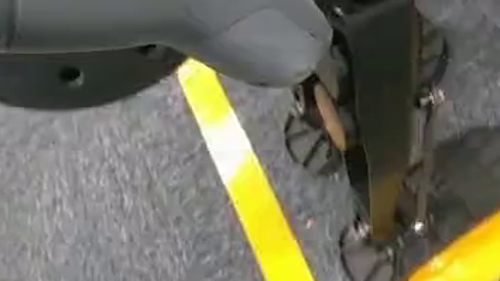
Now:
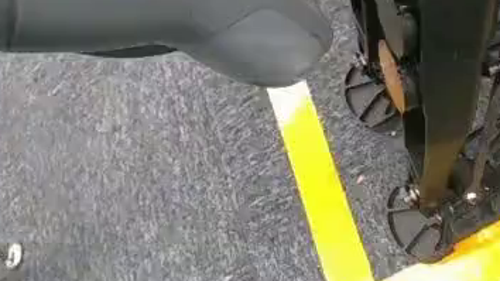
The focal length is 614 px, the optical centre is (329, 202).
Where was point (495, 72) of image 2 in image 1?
[426, 104]
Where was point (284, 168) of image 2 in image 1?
[233, 222]
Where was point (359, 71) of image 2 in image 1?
[297, 119]
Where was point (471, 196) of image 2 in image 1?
[418, 227]
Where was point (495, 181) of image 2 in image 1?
[439, 209]
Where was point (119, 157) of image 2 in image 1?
[62, 230]
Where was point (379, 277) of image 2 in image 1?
out of view
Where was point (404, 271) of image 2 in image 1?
out of view
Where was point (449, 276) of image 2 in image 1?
out of view
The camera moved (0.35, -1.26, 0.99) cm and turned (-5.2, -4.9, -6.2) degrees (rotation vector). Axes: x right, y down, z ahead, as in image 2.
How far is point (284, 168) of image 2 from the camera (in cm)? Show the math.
Match in image 1: (233, 222)
Lens distortion: small
With the camera's turn undone = (233, 222) rotated by (5.2, 4.9, 6.2) degrees = (287, 159)
Disparity in y = 159 - 168 = -9 px, too small to triangulate
Depth by eye ≈ 82.2 cm
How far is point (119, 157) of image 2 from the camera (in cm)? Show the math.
Match in image 1: (62, 230)
Lens distortion: small
With the camera's turn undone = (62, 230) rotated by (5.2, 4.9, 6.2) degrees = (123, 149)
Disparity in y = 149 - 157 = -8 px, too small to triangulate
Depth by eye ≈ 100.9 cm
